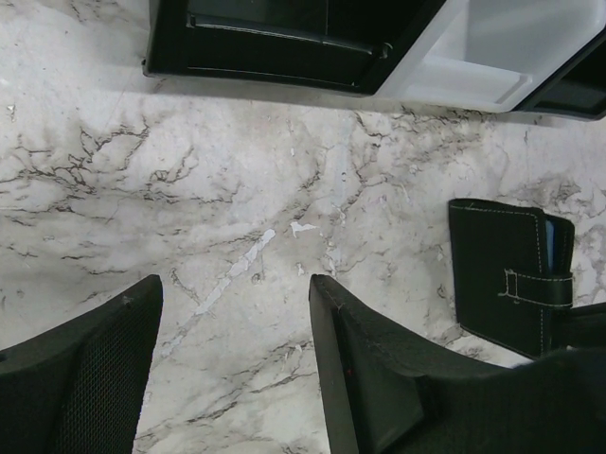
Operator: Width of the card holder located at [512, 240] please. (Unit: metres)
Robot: 0.076 m
